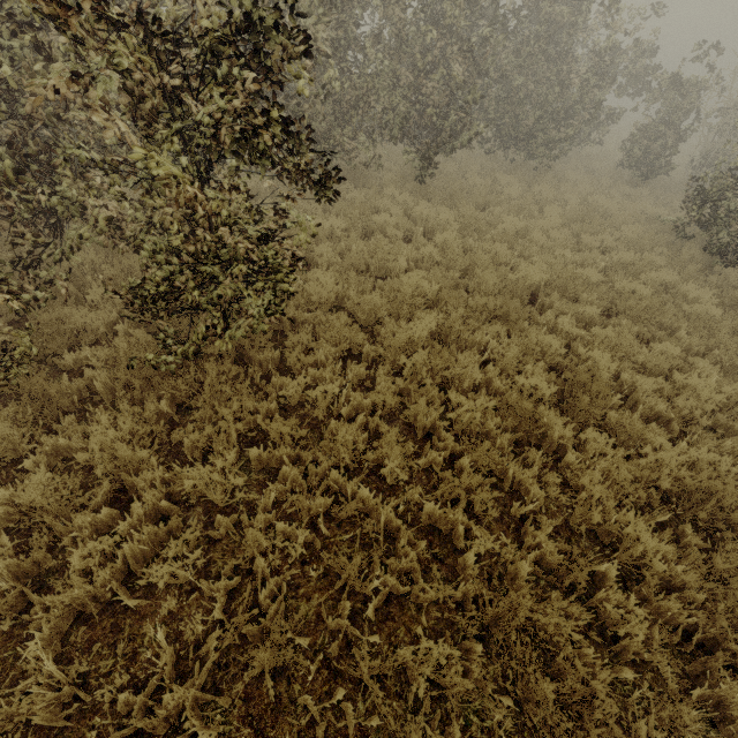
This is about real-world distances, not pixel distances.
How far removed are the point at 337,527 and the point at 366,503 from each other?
380 mm

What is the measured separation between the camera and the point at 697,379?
5.29 metres

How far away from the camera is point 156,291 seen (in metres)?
3.24

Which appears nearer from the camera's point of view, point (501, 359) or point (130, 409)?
point (130, 409)

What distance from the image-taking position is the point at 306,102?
9.39 m

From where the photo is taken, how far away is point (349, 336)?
18.1 feet

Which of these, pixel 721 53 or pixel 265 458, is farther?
pixel 721 53

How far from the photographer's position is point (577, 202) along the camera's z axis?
12188 mm

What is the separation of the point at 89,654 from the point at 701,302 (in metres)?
11.0

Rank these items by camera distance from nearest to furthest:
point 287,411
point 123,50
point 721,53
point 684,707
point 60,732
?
point 123,50, point 60,732, point 684,707, point 287,411, point 721,53

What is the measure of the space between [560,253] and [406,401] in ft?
21.7

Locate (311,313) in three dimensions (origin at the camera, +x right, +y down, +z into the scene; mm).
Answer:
(-896, -878, 5793)

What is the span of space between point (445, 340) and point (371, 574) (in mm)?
4015

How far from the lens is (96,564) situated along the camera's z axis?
2969 millimetres

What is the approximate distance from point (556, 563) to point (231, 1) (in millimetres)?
5059

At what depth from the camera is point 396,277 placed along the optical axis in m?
7.37

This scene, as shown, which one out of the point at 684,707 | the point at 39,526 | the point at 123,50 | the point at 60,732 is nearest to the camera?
the point at 123,50

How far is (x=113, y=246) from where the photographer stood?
5.28 m

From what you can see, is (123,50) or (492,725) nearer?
(123,50)

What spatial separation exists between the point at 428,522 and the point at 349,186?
30.8 feet

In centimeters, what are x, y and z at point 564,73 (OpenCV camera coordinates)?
(620, -938, 1170)

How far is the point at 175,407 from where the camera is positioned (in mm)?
4473

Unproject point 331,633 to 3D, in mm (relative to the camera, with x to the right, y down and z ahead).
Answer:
(-311, 2198, 3064)
